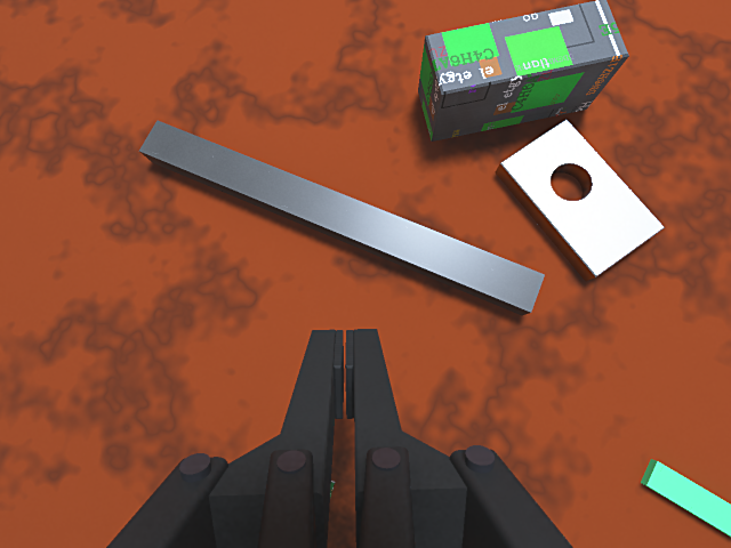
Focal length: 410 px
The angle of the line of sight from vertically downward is 13 deg.
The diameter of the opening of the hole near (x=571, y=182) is 0.02 meters.
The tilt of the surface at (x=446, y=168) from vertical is 90 deg.
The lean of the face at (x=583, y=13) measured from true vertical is 90 deg.
